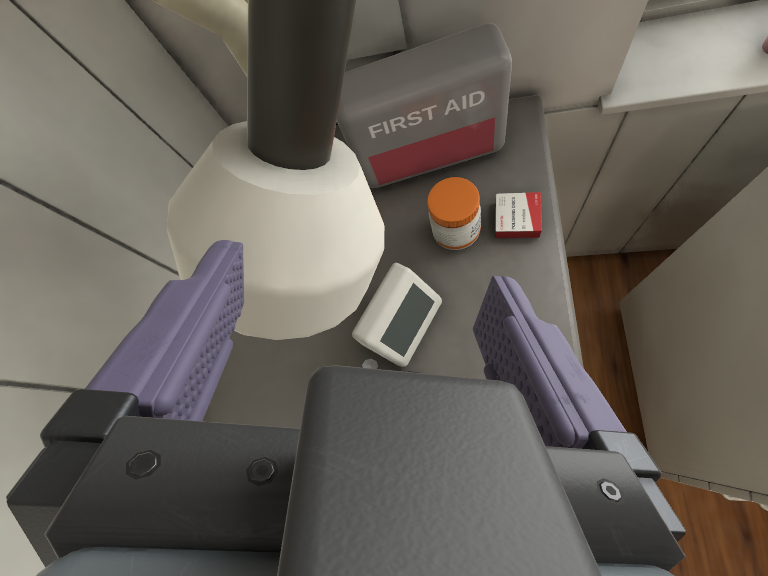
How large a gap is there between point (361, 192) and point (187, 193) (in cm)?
14.0

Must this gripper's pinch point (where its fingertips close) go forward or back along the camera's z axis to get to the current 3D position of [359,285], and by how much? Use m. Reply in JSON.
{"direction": "forward", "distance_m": 0.202}

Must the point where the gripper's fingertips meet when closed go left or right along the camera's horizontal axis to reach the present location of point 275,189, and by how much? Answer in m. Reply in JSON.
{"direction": "left", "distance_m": 0.073}

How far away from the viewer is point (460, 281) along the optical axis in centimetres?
64.8

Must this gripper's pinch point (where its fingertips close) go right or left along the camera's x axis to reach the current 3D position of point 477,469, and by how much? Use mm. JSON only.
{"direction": "right", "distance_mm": 17}

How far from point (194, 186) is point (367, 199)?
0.140m

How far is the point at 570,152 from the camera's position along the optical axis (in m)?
0.899

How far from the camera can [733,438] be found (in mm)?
758

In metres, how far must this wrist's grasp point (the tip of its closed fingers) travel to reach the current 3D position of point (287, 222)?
0.161

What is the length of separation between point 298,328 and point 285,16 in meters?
0.230

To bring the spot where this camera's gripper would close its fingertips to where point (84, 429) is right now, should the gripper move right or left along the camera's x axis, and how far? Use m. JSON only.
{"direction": "left", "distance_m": 0.048}

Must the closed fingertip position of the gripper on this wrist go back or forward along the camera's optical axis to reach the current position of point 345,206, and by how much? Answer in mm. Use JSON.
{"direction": "forward", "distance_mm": 162}

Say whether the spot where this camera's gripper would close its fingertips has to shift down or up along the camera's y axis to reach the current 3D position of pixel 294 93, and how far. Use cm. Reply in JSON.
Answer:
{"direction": "up", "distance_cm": 13.1}

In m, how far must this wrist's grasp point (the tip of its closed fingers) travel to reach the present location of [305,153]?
0.183

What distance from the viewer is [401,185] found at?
0.734m

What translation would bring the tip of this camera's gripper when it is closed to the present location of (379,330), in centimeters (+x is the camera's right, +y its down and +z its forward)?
(0.0, 6.0, 41.1)

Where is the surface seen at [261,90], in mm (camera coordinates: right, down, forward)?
(-84, -135, 271)

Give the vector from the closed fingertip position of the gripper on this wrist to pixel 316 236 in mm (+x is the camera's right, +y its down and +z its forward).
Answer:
(-46, -40, 150)

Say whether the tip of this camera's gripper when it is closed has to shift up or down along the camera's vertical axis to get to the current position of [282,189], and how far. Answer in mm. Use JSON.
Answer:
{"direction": "up", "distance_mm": 73}

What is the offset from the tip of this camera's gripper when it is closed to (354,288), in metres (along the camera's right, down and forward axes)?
(-0.020, 0.000, 0.196)
